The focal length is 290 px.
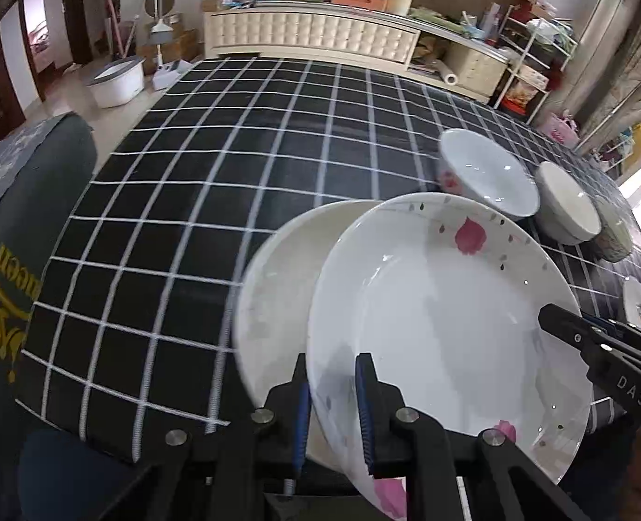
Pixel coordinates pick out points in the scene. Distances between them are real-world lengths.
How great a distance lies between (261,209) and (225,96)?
8.19 inches

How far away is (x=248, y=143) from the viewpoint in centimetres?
25.8

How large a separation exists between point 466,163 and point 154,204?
0.947ft

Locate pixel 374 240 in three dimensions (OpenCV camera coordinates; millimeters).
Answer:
(26, -10, 137)

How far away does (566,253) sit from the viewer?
0.247 m

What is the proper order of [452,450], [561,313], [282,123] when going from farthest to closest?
[282,123] → [561,313] → [452,450]

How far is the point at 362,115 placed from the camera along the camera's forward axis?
311mm

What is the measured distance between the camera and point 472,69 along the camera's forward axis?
1.176m

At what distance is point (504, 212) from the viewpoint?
0.604 feet

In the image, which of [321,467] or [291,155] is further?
[291,155]

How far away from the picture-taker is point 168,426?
0.130 m

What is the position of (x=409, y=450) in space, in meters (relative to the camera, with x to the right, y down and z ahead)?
(0.023, 0.050, 0.060)

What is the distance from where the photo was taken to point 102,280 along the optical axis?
0.559 ft

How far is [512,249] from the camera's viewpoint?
0.491 feet

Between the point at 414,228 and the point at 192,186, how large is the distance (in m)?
0.185

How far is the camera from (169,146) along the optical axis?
0.819ft

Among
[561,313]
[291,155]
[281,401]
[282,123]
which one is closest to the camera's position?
[281,401]

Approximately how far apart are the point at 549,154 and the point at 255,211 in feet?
1.754

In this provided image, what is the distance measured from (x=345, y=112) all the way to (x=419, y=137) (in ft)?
0.302

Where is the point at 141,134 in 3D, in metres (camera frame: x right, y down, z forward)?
(-0.208, -0.151, 0.261)

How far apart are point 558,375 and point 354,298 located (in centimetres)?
13.7

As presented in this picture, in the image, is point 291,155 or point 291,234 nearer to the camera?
point 291,234

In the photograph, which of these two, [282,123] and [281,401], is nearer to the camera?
[281,401]
